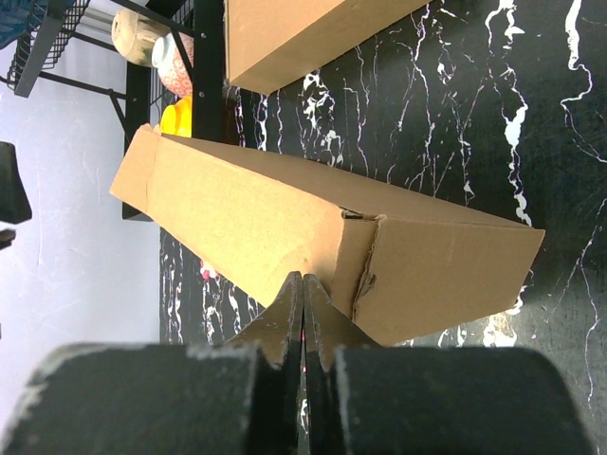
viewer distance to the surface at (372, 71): 363 mm
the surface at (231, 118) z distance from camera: 571 mm
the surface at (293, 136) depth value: 456 mm
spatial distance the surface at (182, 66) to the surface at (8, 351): 586 mm
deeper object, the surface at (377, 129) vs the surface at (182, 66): The surface at (182, 66)
